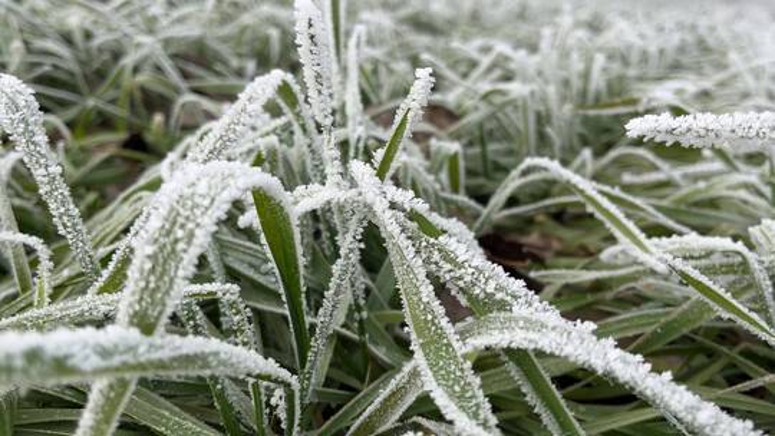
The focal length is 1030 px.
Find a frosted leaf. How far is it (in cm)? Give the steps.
Position in the image: (335, 299)
Endpoints: (303, 399), (362, 214)
Size in pixels = sqrt((362 - 303)^2 + (399 - 214)^2) = 194 px
Actual size ≈ 4.7 cm
Distance = focal length * actual size / size in pixels = 1030 * 4.7 / 194 = 25.0 cm
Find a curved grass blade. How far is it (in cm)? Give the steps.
Position in the image: (637, 244)
Endpoints: (520, 167), (772, 330)
Size in pixels = sqrt((772 - 520)^2 + (330 - 167)^2) = 300 px
Actual size ≈ 8.0 cm
Distance = focal length * actual size / size in pixels = 1030 * 8.0 / 300 = 27.5 cm
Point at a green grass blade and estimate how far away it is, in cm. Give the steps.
Position in the image: (286, 264)
Endpoints: (267, 192), (304, 366)
Size in pixels = sqrt((304 - 267)^2 + (366 - 192)^2) = 178 px
Actual size ≈ 4.1 cm
Distance = focal length * actual size / size in pixels = 1030 * 4.1 / 178 = 23.7 cm
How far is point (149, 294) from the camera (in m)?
0.200
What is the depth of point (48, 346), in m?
0.180
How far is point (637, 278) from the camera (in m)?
0.315
